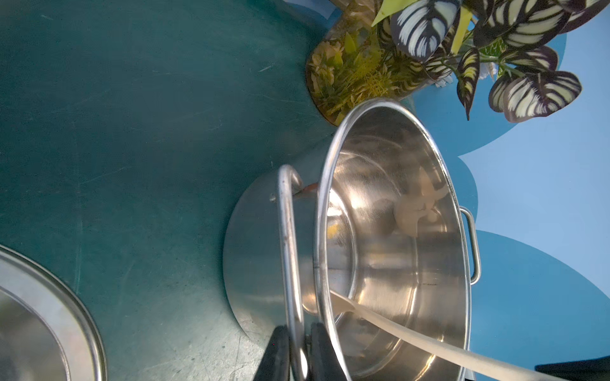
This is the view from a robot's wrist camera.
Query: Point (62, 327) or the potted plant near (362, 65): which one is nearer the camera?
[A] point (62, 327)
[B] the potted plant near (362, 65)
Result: A
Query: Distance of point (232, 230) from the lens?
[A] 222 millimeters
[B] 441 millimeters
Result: A
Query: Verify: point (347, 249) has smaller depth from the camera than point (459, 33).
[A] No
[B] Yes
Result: A
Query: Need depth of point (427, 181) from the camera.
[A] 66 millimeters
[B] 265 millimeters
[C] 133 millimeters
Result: B
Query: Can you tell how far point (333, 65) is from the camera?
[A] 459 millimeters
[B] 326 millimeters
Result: B
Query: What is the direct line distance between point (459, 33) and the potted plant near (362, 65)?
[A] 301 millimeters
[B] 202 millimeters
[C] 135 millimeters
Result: C
